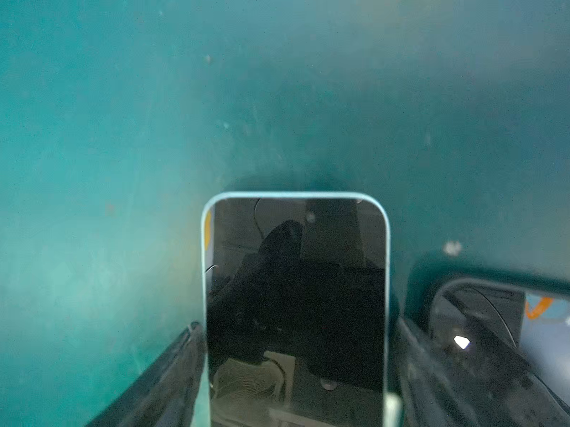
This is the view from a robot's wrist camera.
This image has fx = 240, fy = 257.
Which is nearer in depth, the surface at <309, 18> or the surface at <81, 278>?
The surface at <309, 18>.

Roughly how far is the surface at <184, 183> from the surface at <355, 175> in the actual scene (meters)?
0.073 m.

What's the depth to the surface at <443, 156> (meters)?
0.088 m.

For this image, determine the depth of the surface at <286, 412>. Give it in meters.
0.095 m.

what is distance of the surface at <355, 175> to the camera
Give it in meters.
0.094 m.

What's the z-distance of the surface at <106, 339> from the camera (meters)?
0.121 m.

